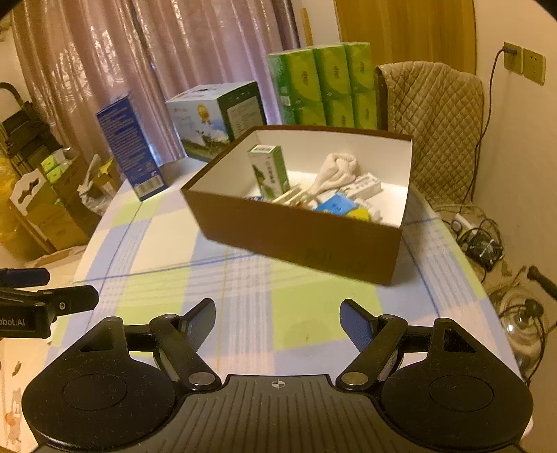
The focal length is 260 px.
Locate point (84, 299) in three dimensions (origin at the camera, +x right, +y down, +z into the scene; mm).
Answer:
(-140, 42, 147)

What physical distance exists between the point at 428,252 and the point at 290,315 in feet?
0.781

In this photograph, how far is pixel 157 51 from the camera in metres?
1.075

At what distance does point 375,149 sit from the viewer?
1.465ft

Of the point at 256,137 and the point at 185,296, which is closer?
the point at 185,296

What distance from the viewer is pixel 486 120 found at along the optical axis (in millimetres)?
616

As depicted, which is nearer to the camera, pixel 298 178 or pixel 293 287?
pixel 293 287

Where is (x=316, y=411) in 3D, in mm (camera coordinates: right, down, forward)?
(8, 36, 47)

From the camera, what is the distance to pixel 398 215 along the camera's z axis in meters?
0.428

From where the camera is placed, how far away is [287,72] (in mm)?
471

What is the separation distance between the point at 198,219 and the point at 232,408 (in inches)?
16.58

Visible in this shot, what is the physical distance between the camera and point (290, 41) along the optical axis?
1130mm

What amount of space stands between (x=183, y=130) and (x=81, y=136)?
1387mm

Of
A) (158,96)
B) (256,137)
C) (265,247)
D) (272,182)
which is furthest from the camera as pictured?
(158,96)

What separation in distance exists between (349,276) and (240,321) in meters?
0.168

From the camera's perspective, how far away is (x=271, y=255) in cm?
41.8

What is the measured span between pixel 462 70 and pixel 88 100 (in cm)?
200.9

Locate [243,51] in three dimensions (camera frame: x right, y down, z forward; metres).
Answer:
(-0.198, -1.069, 1.175)

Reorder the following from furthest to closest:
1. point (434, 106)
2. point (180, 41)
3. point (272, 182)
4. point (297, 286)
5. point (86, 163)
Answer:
1. point (86, 163)
2. point (180, 41)
3. point (434, 106)
4. point (272, 182)
5. point (297, 286)

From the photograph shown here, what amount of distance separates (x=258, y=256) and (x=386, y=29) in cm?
71.3

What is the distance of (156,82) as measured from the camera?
3.962 feet

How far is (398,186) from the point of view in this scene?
477 millimetres

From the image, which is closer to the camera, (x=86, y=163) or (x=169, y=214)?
(x=169, y=214)
